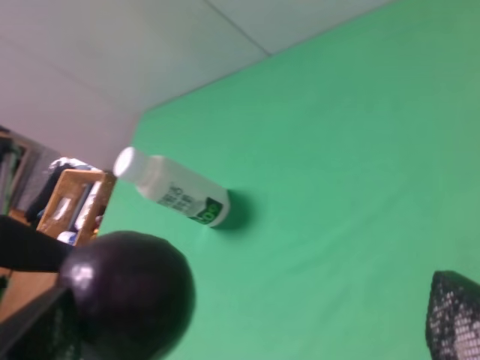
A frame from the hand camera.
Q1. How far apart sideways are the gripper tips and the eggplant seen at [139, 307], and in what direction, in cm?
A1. left by 3.1

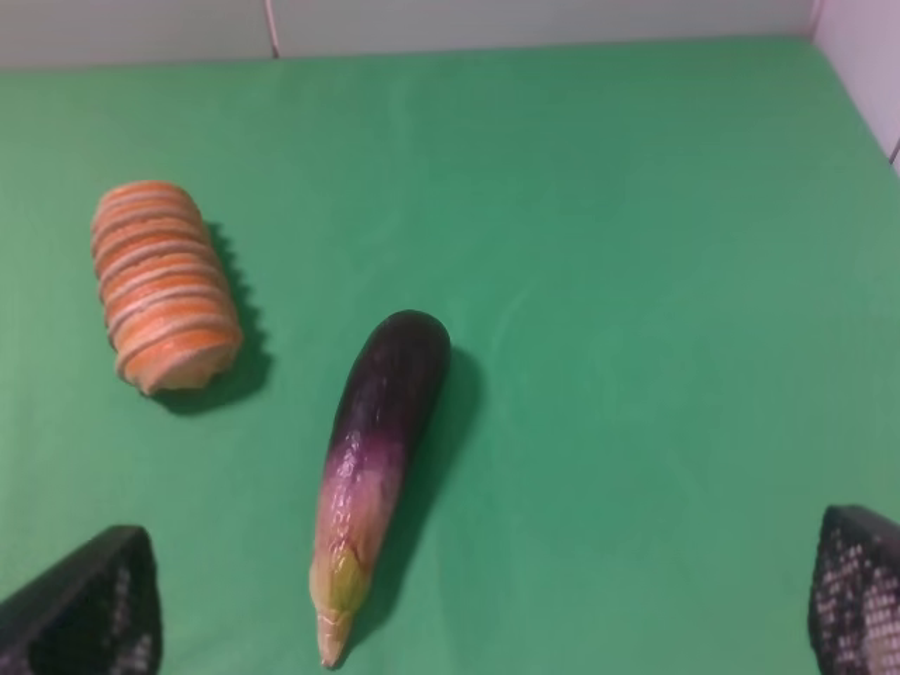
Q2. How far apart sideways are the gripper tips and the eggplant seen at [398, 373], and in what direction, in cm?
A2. left by 2.7

